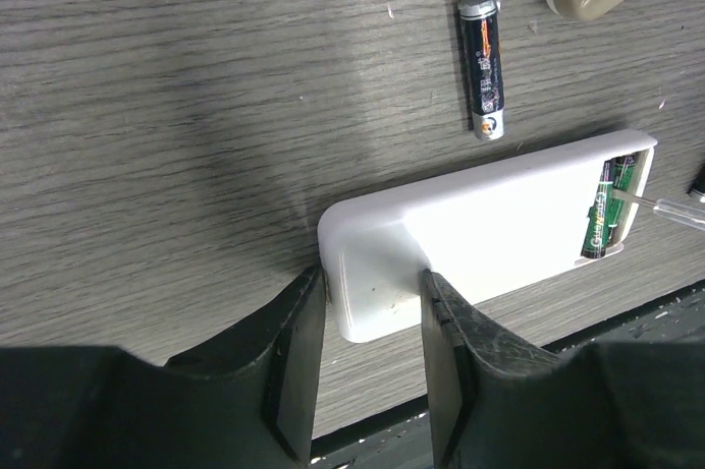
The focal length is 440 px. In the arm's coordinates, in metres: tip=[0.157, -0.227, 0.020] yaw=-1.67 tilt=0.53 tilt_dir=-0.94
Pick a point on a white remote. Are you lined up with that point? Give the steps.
White remote: at (477, 225)
Going straight down, the gripper lands at: (369, 279)
Offset right in the picture ≈ 0.037 m
Offset up in the picture ≈ 0.017 m
Picture right, in the arm's axes = (cos(yaw), sin(yaw)) = (cos(-1.67), sin(-1.67)) = (-0.099, -0.995)
Picture up, in the arm's axes = (-sin(yaw), cos(yaw)) = (0.995, -0.099)
Move = offset right · picture right + offset up · picture up = 0.037 · (-0.099, -0.995) + 0.017 · (0.995, -0.099) = (0.013, -0.038) m
New position = tip + move = (0.157, -0.227) + (0.013, -0.038) = (0.170, -0.265) m
Distance to move = √(0.013² + (-0.038)²) = 0.040 m
Lined up (within 0.02 m)? 0.040 ≥ 0.02, so no
